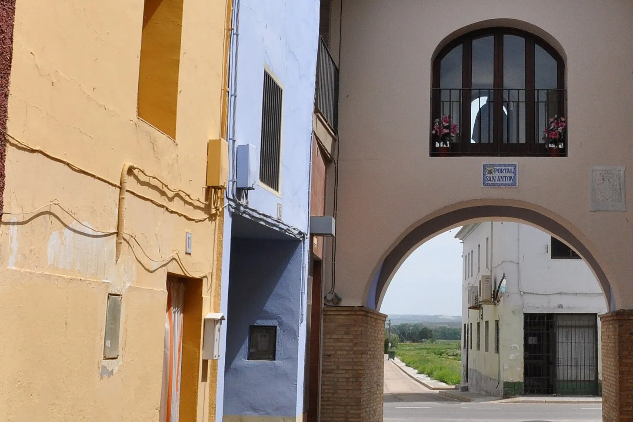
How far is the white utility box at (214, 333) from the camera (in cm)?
882.0
